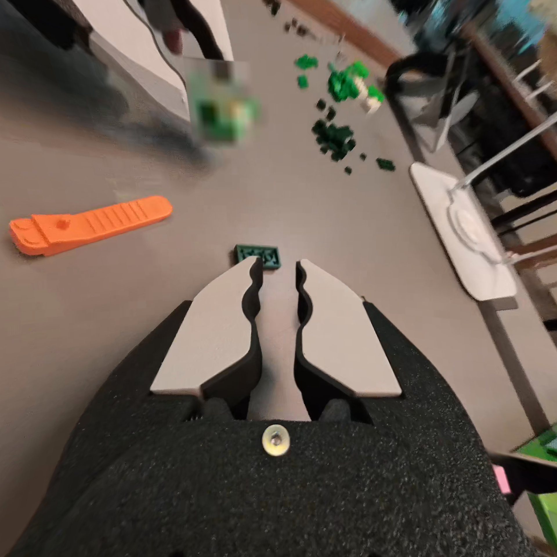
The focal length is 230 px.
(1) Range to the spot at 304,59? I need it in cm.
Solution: 32.3
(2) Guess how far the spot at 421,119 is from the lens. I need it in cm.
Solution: 42.4
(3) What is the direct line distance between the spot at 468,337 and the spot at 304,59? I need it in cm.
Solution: 41.5
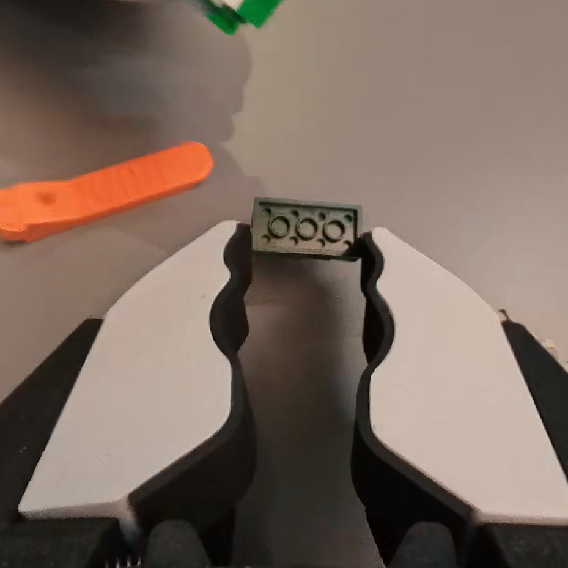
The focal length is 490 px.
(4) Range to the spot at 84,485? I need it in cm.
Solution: 6.7
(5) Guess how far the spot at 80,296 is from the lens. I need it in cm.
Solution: 16.5
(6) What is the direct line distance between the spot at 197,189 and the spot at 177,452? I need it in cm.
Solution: 12.2
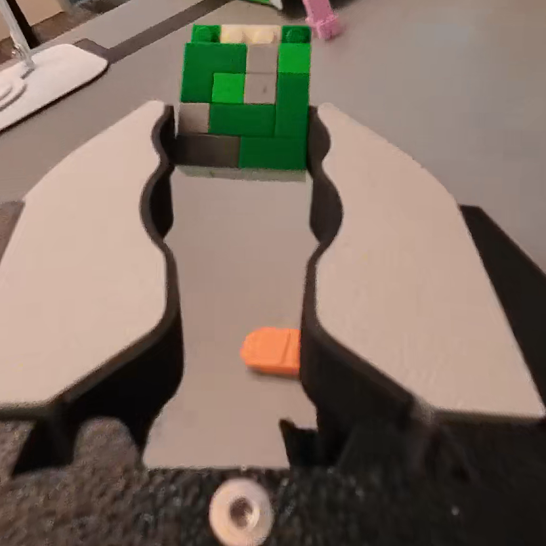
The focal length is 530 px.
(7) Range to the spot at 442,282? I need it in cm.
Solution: 8.3
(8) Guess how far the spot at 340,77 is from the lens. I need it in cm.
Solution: 33.0
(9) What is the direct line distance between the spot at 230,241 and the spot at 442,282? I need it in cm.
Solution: 17.8
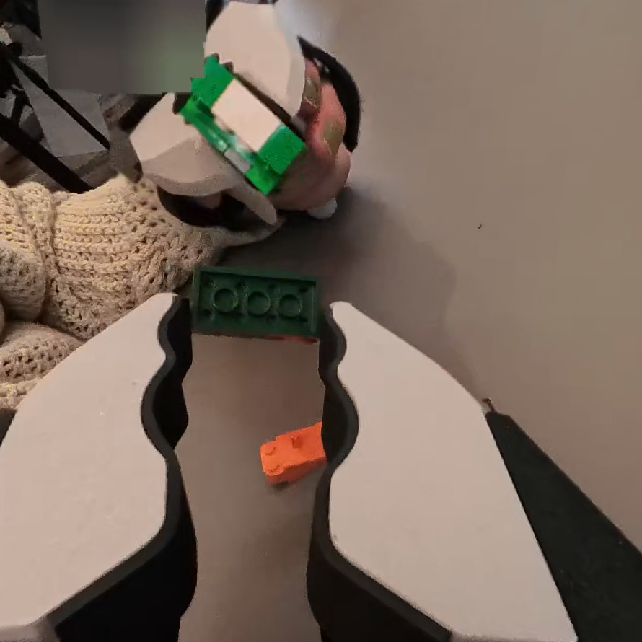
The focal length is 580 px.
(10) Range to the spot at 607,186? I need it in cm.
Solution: 22.6
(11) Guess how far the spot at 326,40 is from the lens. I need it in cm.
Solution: 43.4
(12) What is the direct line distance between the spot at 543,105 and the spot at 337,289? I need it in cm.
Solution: 11.6
